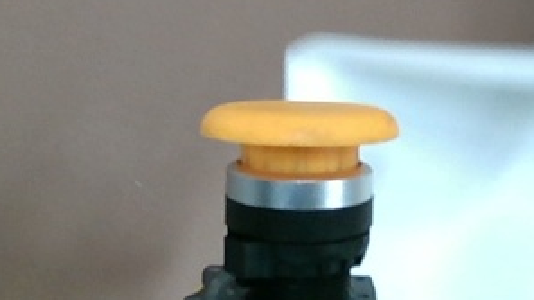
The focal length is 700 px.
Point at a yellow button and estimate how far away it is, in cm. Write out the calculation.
Location: (290, 139)
Endpoints: (216, 140), (391, 140)
Size in the image = 391 - 216 = 175 px
True size ≈ 3.3 cm
Depth = focal length * true size / size in the image = 700 * 3.3 / 175 = 13.2 cm
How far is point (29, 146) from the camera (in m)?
0.430
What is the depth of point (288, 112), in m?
0.130
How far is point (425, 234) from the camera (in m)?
0.353
